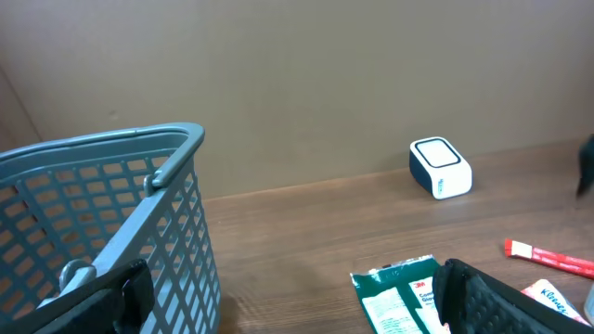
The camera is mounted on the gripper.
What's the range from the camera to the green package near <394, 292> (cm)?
42.3 cm
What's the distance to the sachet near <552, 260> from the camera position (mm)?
435 mm
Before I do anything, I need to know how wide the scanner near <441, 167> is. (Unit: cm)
10.3 cm
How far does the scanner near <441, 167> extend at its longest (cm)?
14.9 cm
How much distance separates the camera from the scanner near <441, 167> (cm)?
61.1 cm
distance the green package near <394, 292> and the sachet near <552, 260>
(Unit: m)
0.239 m
